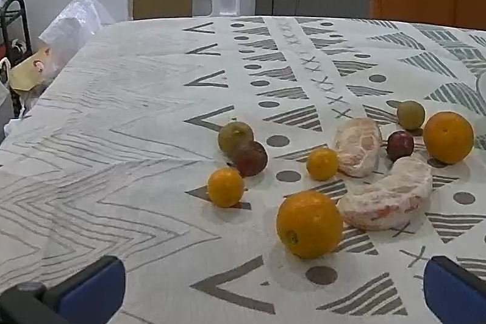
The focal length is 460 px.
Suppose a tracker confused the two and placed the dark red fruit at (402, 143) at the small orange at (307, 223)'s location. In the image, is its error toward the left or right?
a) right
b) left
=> b
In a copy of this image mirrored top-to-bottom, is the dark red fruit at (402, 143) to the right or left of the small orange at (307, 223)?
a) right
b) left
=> a
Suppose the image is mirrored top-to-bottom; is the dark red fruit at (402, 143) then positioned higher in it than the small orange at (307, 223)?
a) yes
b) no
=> b
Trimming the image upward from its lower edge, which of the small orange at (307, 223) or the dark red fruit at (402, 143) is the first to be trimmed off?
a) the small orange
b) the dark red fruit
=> a
